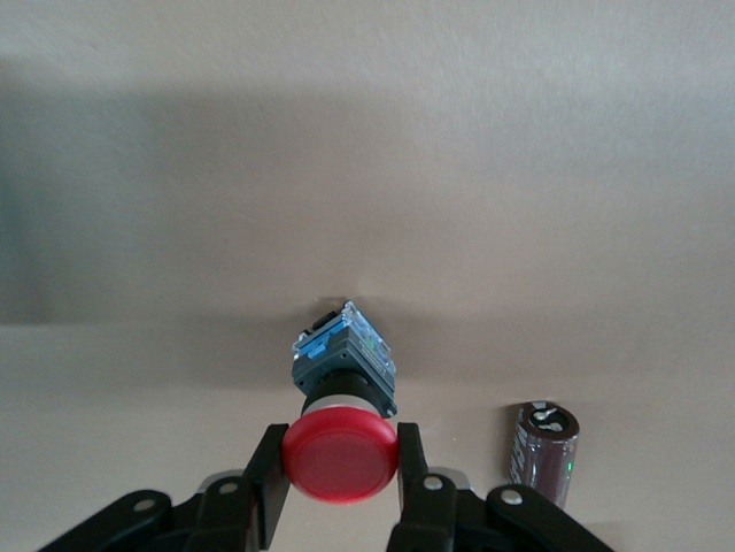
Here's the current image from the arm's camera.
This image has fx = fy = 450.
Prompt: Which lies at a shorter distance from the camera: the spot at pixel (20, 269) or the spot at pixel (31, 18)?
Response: Going with the spot at pixel (31, 18).

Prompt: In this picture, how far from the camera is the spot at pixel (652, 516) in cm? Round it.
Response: Roughly 27 cm from the viewpoint.

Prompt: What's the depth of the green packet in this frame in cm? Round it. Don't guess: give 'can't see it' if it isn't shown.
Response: can't see it

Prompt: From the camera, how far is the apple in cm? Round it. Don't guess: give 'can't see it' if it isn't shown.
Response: can't see it

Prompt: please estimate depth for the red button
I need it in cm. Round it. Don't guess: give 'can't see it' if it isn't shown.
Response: Estimated at 14 cm.

